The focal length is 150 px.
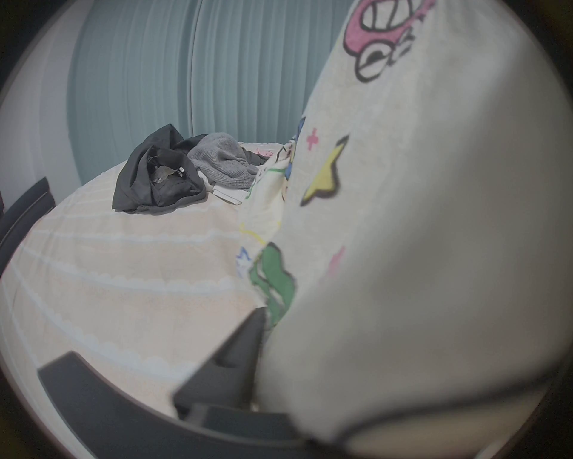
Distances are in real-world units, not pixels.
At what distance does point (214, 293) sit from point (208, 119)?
149.9 centimetres

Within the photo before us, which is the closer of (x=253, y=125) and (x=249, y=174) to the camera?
(x=249, y=174)

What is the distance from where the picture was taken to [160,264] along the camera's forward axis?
0.142 meters

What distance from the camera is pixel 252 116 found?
1.147 m

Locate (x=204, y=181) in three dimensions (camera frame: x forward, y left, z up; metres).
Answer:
(0.270, 0.157, 0.091)

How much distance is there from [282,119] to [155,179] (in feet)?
4.414

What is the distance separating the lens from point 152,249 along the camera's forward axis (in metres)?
0.158

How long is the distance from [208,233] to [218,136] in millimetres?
281

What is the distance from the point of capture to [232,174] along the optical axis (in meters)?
0.270

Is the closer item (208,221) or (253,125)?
(208,221)

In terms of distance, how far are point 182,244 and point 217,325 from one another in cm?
11.4

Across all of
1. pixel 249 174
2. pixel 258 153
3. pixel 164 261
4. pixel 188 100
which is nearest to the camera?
pixel 164 261

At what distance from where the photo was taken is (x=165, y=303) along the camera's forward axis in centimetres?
10.9

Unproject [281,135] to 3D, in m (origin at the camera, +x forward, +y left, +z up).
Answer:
(1.301, 0.042, 0.861)

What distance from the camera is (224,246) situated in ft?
0.566

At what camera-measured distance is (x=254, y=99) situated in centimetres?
106.0

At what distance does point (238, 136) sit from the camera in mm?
1223

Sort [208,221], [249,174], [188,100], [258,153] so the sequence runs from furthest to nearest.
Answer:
[188,100], [258,153], [249,174], [208,221]

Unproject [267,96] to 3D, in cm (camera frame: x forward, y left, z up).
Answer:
(106.1, 15.5, 112.9)

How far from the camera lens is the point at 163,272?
13.5 cm

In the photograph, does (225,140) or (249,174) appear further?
(225,140)

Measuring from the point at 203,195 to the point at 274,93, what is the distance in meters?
1.350

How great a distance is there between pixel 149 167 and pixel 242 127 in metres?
1.255
